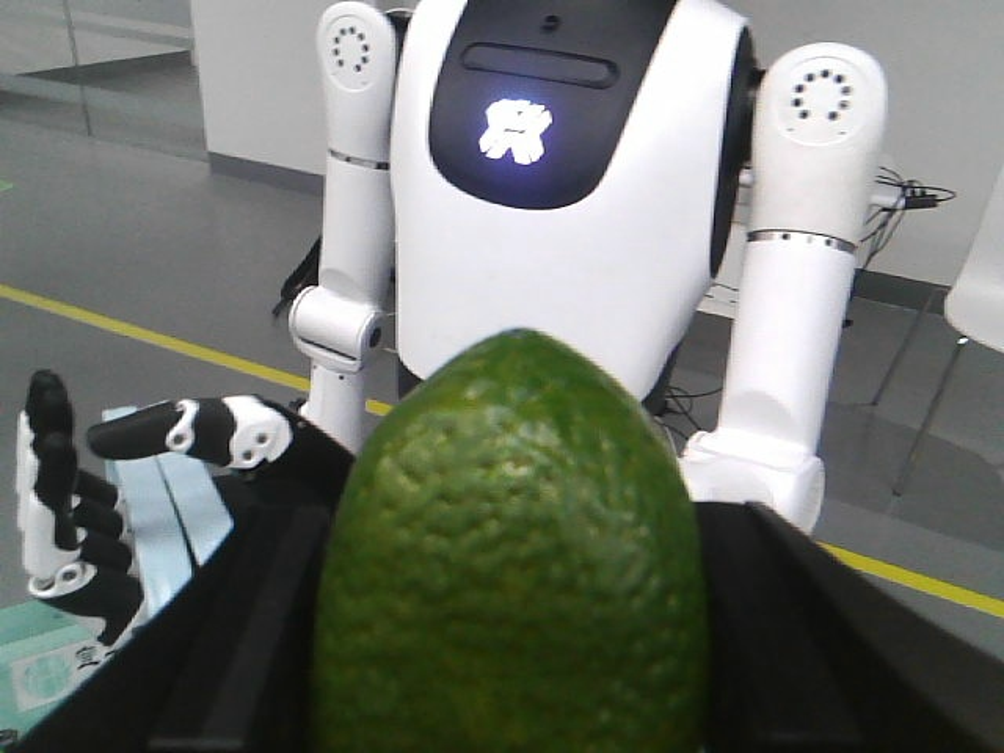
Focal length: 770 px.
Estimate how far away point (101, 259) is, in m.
3.018
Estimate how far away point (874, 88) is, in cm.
57.8
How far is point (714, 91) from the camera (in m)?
0.600
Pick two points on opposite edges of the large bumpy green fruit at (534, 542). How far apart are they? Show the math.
Real size ≈ 4.7 cm
Endpoints: (330, 542), (697, 542)
Apparent size = 697 - 330 = 367 px
